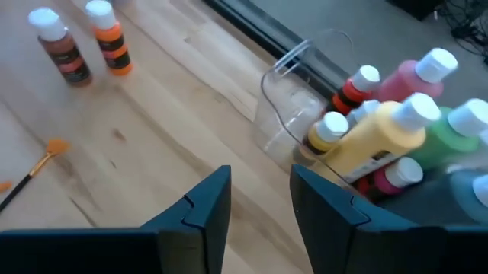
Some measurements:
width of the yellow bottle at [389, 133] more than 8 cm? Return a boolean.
False
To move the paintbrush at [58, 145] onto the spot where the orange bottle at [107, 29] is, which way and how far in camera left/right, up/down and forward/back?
Right: 6 cm / up: 14 cm / back: 0 cm.
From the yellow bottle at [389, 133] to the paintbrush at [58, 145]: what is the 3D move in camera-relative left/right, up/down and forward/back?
Left: 35 cm / down: 1 cm / forward: 8 cm.
